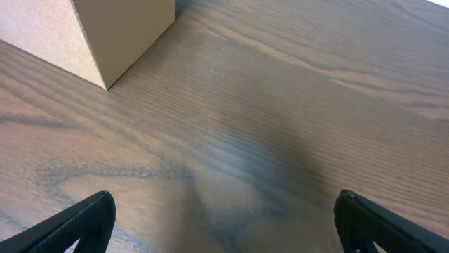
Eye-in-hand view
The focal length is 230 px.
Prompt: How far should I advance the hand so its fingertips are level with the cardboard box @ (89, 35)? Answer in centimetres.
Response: 11.3 cm

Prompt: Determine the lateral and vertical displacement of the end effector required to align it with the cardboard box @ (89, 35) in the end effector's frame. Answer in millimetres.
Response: 102 mm left, then 62 mm up

